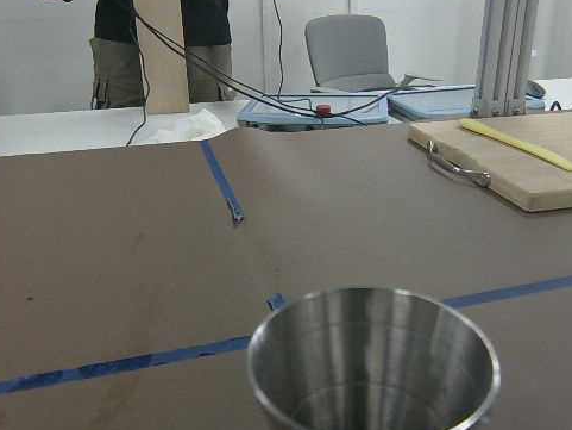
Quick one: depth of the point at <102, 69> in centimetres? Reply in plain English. The point at <102, 69> lies at roughly 154.1cm from the camera.
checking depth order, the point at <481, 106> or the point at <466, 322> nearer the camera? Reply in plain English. In the comparison between the point at <481, 106> and the point at <466, 322>, the closer to the camera is the point at <466, 322>.
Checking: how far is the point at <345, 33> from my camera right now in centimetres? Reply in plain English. The point at <345, 33> has a depth from the camera of 220.7cm.
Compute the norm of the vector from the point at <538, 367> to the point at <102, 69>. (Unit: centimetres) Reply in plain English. As the crow flies, the point at <538, 367> to the point at <102, 69> is 149.2cm.
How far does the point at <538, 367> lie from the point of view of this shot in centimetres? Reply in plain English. The camera sees the point at <538, 367> at a depth of 27.8cm.
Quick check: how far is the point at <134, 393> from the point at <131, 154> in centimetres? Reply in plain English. The distance of the point at <134, 393> from the point at <131, 154> is about 39.9cm.
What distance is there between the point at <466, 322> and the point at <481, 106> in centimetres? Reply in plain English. A string stretched from the point at <466, 322> to the point at <481, 106> would measure 65.8cm.
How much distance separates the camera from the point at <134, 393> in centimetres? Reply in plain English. The picture puts the point at <134, 393> at a depth of 27.0cm.
